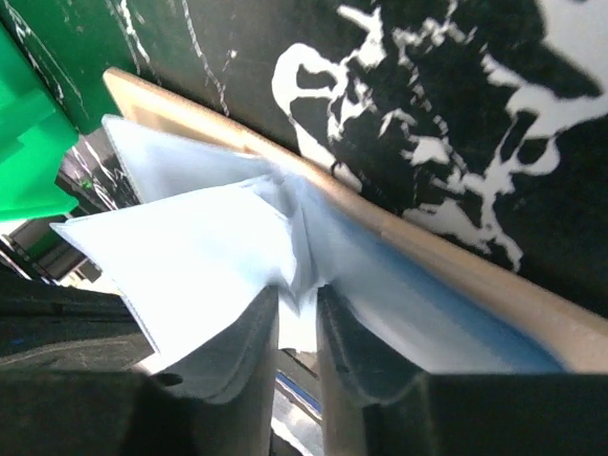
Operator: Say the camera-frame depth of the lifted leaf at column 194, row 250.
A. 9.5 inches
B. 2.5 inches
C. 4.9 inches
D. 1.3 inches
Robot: C
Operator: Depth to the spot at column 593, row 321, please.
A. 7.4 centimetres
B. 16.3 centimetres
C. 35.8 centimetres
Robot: A
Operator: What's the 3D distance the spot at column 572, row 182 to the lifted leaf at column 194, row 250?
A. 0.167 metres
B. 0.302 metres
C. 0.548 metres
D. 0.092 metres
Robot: D
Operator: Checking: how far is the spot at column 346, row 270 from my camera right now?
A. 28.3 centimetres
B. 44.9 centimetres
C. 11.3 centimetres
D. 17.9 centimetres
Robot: C
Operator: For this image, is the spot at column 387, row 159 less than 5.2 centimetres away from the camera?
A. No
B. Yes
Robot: A
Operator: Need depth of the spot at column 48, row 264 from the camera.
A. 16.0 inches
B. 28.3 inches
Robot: A
